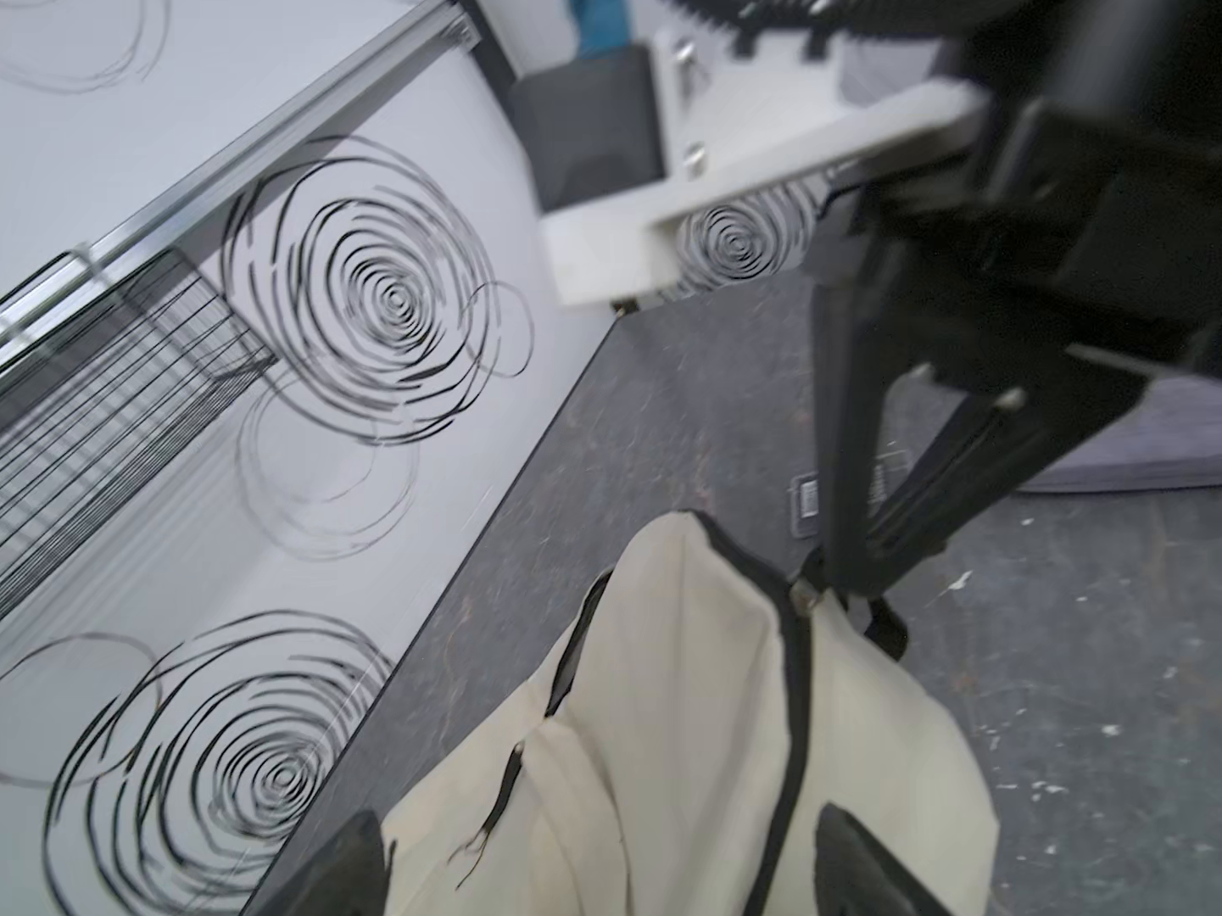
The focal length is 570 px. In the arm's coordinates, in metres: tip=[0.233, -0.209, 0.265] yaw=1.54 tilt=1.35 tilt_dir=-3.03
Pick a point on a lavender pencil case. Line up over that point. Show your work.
Lavender pencil case: at (1204, 433)
Spot straight below the gripper: below the picture
Offset right in the picture ≈ 0.237 m
Offset up in the picture ≈ 0.211 m
Picture right, in the arm's axes = (cos(yaw), sin(yaw)) = (cos(1.54), sin(1.54)) = (0.031, 1.000)
Picture up, in the arm's axes = (-sin(yaw), cos(yaw)) = (-1.000, 0.031)
Move = offset right × picture right + offset up × picture up = 0.237 × (0.031, 1.000) + 0.211 × (-1.000, 0.031) = (-0.204, 0.244) m
Goal = tip + move = (0.233, -0.209) + (-0.204, 0.244) = (0.029, 0.035) m
Length of the move = √((-0.204)² + 0.244²) = 0.318 m
Lined up before moving (within 0.02 m)? 0.318 ≥ 0.02, so no
